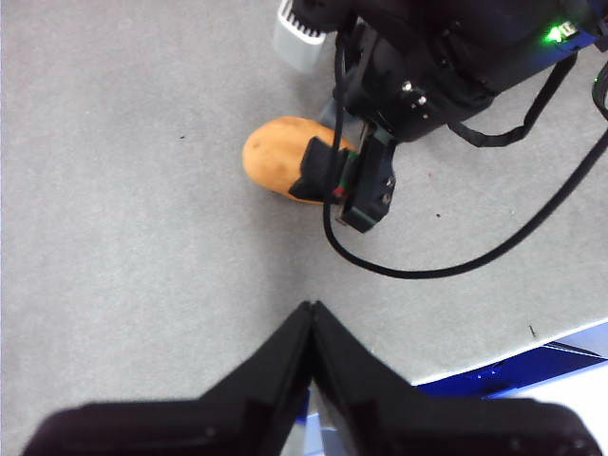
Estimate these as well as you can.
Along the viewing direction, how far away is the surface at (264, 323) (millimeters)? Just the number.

334

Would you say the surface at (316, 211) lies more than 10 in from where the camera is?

yes

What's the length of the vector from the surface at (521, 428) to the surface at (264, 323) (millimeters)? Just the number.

293

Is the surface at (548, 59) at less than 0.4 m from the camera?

yes

